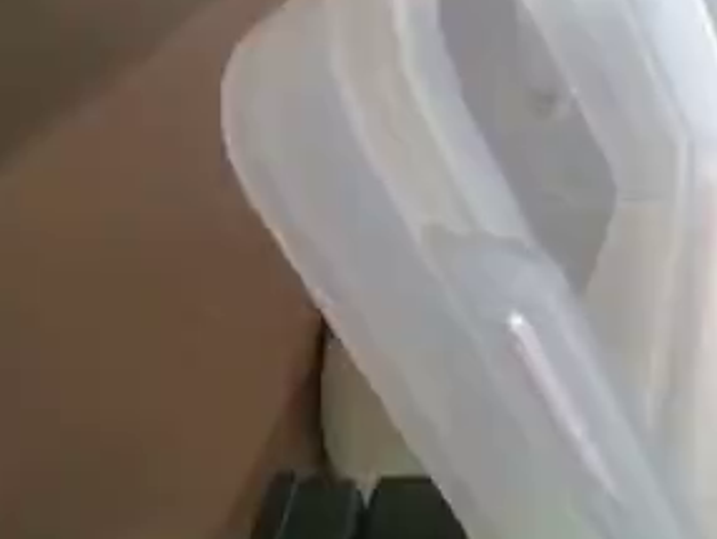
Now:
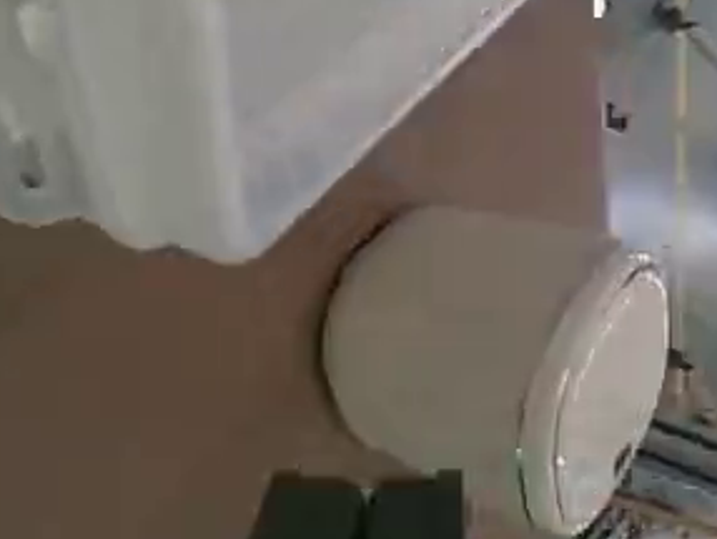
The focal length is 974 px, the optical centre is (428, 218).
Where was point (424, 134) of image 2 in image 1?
hidden
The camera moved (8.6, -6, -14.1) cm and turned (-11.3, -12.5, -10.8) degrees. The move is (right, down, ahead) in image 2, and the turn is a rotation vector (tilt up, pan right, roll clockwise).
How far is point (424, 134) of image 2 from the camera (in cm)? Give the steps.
In image 1: hidden, so can't triangulate
Estimated depth ≈ 52.4 cm
